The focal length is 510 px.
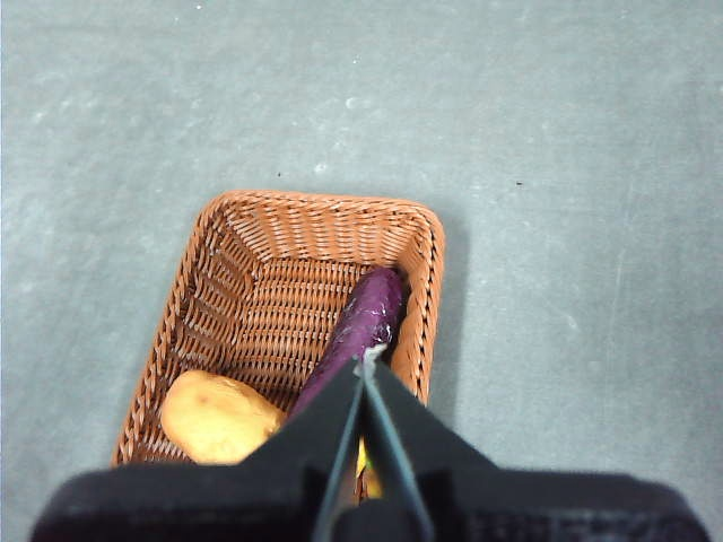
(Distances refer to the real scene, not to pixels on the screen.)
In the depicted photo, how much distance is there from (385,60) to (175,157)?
0.235 meters

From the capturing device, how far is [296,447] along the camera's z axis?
0.274ft

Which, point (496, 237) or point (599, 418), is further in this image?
point (496, 237)

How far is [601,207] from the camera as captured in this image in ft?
1.411

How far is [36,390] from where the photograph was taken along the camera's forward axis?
1.349ft

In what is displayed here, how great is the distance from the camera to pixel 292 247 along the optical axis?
425 mm

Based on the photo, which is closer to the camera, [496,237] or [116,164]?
[496,237]

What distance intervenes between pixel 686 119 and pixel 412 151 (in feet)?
0.802

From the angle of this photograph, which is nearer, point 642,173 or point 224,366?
point 224,366

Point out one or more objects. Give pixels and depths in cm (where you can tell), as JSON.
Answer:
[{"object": "brown potato", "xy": [217, 417], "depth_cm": 31.7}, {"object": "purple eggplant", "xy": [364, 322], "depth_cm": 35.1}, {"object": "yellow vegetable", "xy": [362, 463]}]

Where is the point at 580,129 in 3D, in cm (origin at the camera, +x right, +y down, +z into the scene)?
(19.1, -12.8, 46.5)

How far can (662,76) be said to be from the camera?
480mm

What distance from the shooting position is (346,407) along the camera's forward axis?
0.325 feet

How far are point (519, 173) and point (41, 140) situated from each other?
0.480 m

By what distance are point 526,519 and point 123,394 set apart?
0.416m

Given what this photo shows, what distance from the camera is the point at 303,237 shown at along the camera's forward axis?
0.416 metres

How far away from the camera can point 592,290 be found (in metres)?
0.401

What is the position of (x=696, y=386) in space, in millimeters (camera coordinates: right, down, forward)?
(232, 84, 364)
